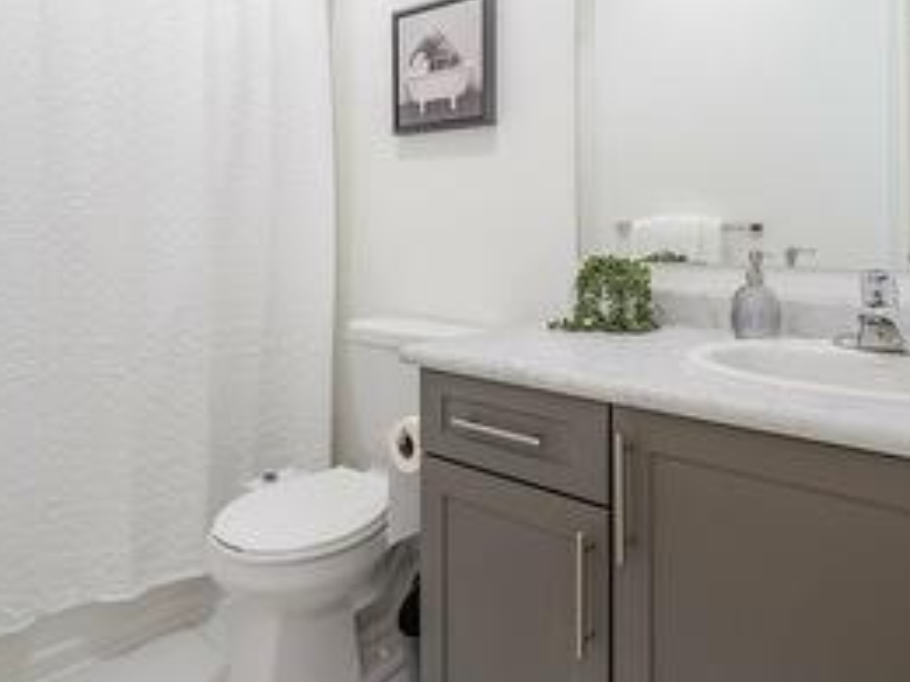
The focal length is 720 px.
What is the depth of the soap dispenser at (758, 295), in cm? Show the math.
Edges: (756, 249), (756, 339)
Real size: about 16.5 cm
Apparent size = 339 - 249 = 90 px
Depth = focal length * real size / apparent size = 720 * 16.5 / 90 = 132.0 cm
